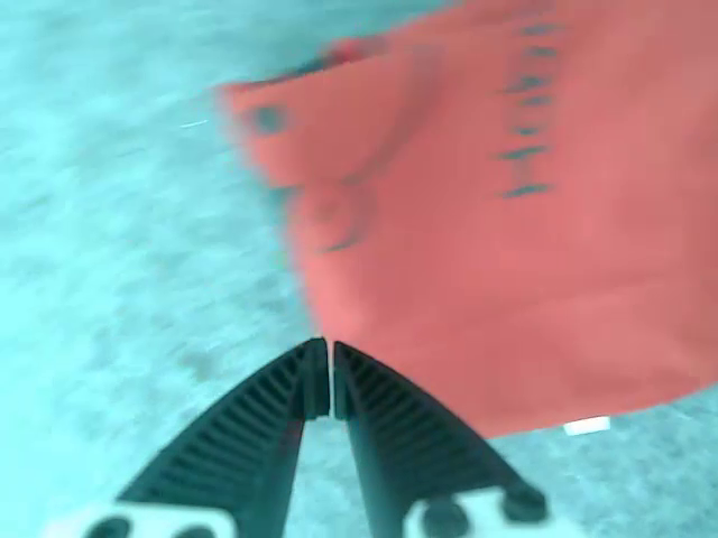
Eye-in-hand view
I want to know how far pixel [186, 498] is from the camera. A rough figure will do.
About 8 cm from the camera.
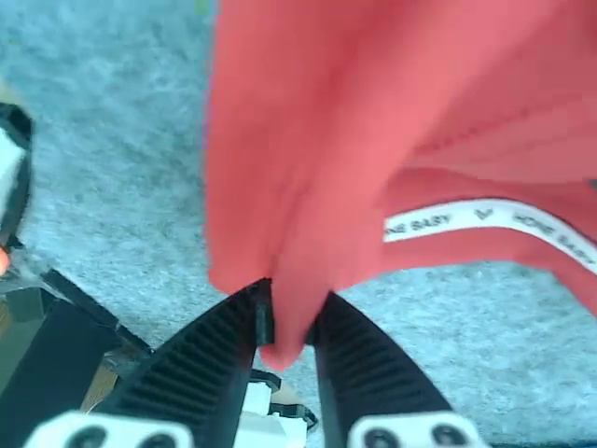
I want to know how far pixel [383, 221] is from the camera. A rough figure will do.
About 14 cm from the camera.
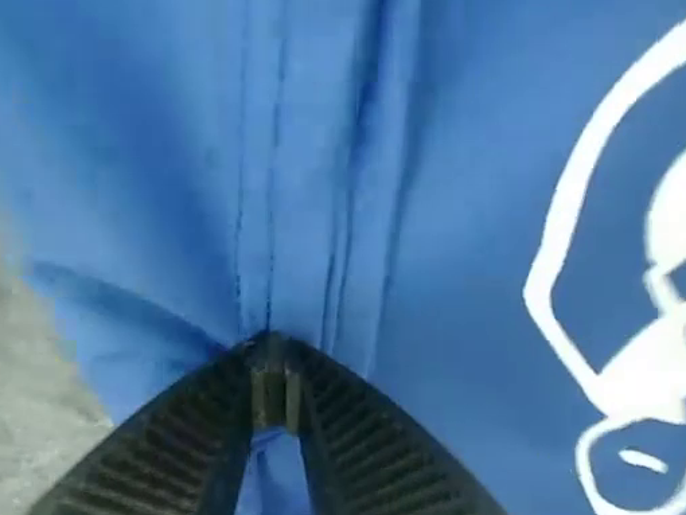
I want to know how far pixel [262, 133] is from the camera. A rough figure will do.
About 11 cm from the camera.
